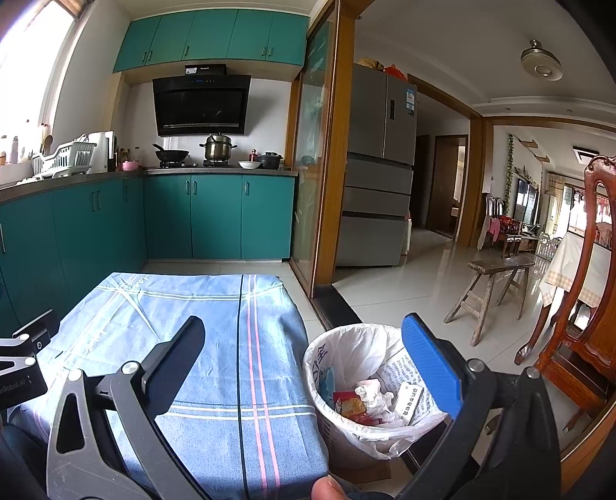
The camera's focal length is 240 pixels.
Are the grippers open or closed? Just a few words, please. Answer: They are open.
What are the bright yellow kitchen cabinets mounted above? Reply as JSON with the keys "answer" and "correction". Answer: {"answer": "The upper ones are above the black range hood and the cooking area.", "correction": "The cabinets are teal green, not bright yellow."}
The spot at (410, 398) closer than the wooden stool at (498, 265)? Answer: Yep
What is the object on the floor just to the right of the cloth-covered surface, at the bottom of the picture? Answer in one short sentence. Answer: It is a trash bin lined with a white plastic bag.
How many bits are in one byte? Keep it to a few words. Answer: Eight bits
